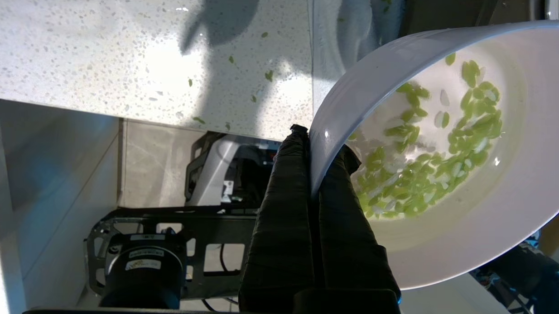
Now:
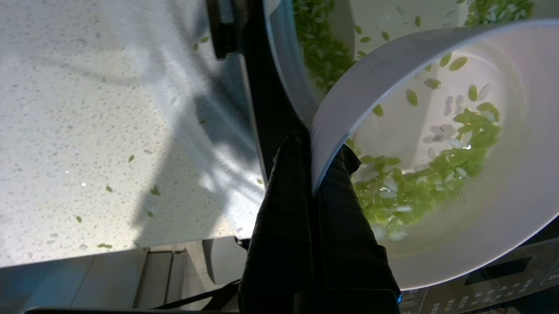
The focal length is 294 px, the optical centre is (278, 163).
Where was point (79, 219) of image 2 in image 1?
[189, 83]
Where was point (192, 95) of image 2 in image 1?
out of view
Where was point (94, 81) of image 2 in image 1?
out of view
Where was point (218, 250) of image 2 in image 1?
hidden
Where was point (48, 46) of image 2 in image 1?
out of view
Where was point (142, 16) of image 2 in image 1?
out of view
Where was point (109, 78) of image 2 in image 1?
out of view
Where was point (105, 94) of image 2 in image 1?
out of view
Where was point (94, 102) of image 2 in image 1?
out of view
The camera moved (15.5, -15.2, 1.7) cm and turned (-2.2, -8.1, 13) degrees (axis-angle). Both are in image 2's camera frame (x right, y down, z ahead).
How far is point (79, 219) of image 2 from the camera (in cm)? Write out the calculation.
In image 1: (189, 83)
Lens distortion: small
With the camera's turn undone = (189, 83) rotated by (2.2, 8.1, -13) degrees = (215, 91)
Shift in x = 215 - 79 = 136 px
Pixels from centre = 215 - 278 = -63 px
Depth = (focal length × move right - pixels from centre × move ahead) / shift = (294 × 15.5 - (-63) × 1.7) / 136 = (4557 - (-107.1)) / 136 = 4664.1 / 136 = 34.3 cm
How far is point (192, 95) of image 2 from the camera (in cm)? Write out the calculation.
In image 1: out of view, so can't triangulate
Depth by eye ≈ 29.4 cm
